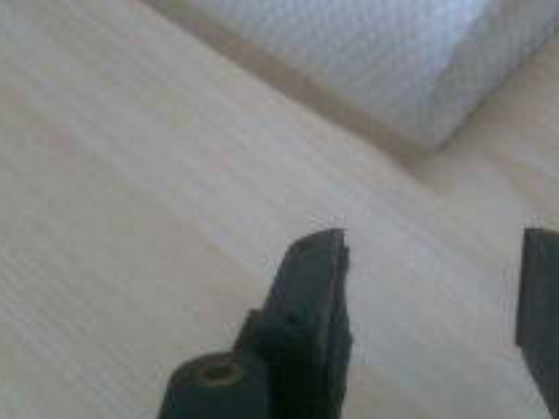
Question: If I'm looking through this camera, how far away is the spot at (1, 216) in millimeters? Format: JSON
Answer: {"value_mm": 202}

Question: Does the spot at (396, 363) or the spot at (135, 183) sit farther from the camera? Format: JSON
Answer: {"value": "spot at (135, 183)"}

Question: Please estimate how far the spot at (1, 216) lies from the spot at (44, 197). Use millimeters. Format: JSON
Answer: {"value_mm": 15}

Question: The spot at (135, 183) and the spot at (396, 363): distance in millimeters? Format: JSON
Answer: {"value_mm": 100}

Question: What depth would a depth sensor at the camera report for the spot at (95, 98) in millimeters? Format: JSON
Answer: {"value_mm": 213}

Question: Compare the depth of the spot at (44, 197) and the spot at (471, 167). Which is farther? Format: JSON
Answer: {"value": "spot at (44, 197)"}

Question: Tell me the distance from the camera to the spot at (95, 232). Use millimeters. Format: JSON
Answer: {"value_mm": 191}

